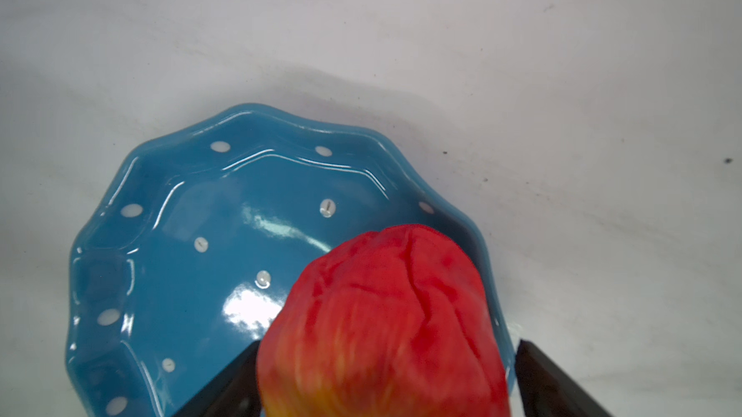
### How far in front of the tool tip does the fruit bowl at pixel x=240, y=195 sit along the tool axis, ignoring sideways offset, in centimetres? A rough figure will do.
Approximately 5 centimetres.

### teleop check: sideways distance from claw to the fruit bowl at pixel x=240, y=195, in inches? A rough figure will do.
My estimate is 3 inches to the left.

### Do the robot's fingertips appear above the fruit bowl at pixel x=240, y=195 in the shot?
No.

